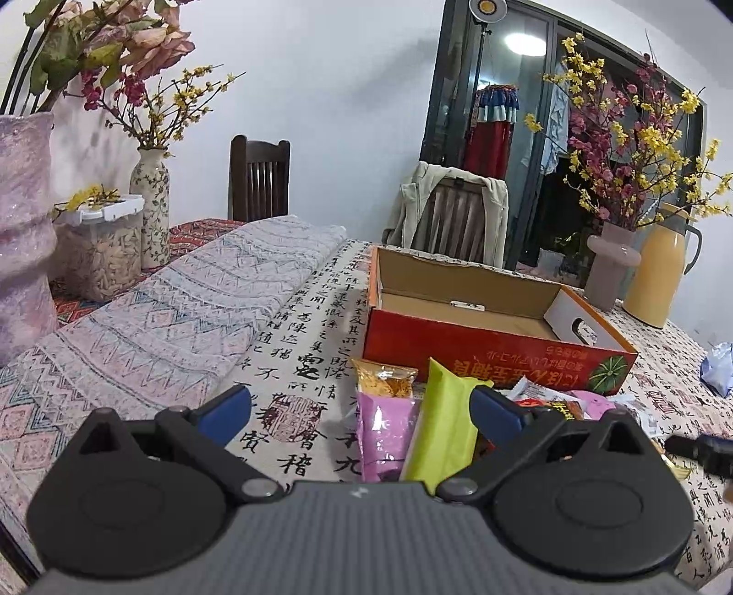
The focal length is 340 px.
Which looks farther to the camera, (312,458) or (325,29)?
(325,29)

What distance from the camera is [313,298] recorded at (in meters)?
0.466

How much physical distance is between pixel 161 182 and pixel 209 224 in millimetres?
335

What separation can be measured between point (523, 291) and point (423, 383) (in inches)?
11.33

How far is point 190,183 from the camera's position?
28.16 inches

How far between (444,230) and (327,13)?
3.978 feet

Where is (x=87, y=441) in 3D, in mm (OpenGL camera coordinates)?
(-74, -37, -64)

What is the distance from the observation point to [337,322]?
41.3 centimetres

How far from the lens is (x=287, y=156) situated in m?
1.193

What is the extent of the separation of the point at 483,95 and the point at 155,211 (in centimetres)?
153.5

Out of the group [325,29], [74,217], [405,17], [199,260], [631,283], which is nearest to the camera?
[74,217]

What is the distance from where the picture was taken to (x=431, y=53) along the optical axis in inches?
65.34

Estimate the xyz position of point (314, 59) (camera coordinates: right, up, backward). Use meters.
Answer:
(-0.210, 1.082, -1.227)

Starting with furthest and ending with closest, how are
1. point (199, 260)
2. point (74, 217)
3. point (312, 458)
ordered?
1. point (199, 260)
2. point (74, 217)
3. point (312, 458)

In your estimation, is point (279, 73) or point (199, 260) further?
point (279, 73)

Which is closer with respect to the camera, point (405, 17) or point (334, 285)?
point (334, 285)

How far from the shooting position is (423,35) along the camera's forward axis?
1.597 meters

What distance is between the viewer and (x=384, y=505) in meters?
0.055

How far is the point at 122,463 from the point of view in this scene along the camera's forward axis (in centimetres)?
5.5

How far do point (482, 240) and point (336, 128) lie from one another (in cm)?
102.0

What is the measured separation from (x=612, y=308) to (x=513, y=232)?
5.132 feet

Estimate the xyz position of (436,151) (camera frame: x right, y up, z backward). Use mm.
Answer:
(466, 944, -1945)

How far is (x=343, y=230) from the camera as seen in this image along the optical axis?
834 millimetres
